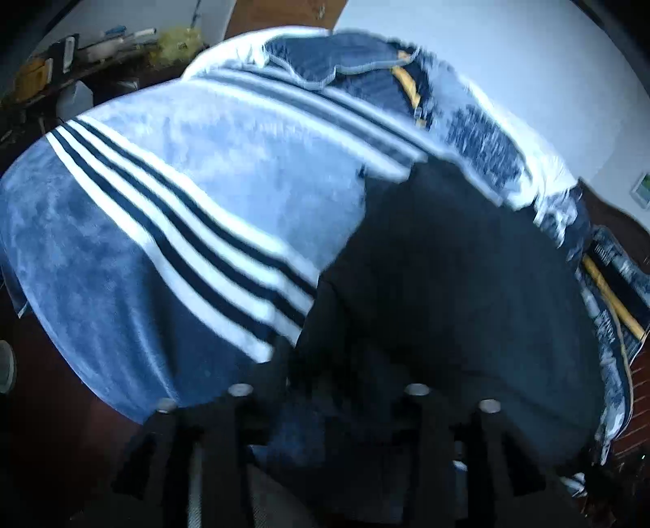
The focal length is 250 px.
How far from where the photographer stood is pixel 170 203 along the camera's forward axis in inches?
7.35

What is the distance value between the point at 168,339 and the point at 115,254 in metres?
0.083

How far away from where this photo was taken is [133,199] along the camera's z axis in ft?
0.561

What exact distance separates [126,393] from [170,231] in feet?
0.425

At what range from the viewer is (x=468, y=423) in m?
0.061

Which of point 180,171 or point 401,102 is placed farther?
point 401,102

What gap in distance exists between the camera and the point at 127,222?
0.158m

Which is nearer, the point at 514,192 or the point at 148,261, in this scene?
the point at 148,261

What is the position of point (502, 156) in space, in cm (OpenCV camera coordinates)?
(63.1, -43.7, 64.0)

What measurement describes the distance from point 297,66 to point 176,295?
797 millimetres

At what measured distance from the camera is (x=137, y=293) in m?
0.132

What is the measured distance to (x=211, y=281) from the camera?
0.552ft

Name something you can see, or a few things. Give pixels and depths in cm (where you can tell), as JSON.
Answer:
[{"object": "flowery quilt", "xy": [484, 142], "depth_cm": 64.9}, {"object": "garment", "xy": [447, 305]}, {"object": "soft blue blanket", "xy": [211, 171], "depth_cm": 22.6}]

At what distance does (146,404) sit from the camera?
0.113 meters

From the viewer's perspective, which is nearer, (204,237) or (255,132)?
(204,237)

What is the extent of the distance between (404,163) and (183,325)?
0.455 metres

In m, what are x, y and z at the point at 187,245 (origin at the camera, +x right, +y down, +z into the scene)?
(-0.109, -0.027, 0.174)

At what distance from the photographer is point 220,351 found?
14.2 centimetres
